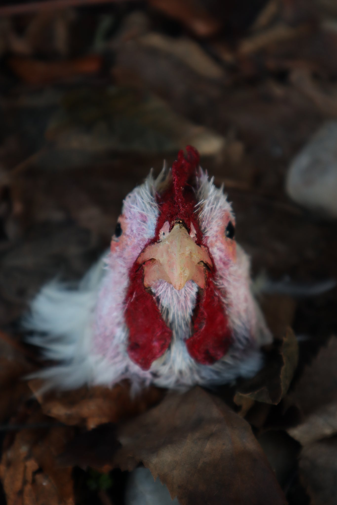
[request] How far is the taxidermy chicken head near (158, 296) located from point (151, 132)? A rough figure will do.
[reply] 11 cm
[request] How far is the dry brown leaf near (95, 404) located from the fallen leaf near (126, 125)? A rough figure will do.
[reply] 14 cm
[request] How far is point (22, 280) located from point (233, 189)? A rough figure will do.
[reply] 10 cm
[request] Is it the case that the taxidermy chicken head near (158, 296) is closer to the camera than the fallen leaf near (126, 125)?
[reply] yes
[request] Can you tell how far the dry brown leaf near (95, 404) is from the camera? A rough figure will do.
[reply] 22 cm
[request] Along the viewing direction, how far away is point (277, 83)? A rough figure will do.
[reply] 35 cm
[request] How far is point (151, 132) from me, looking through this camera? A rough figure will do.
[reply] 30 cm
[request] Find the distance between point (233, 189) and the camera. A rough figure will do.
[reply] 30 cm
